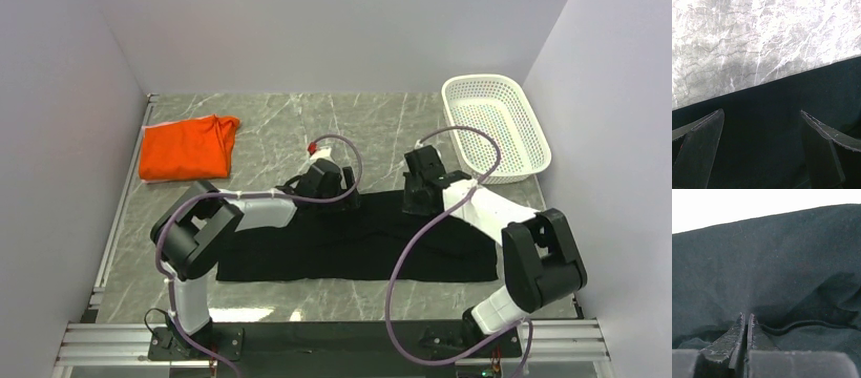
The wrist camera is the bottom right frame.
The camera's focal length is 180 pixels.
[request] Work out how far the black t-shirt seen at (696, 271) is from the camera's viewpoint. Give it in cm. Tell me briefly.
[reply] Around 17.6 cm.
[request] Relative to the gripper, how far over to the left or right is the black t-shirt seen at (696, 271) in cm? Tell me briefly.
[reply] From here, 5.2 cm to the left.
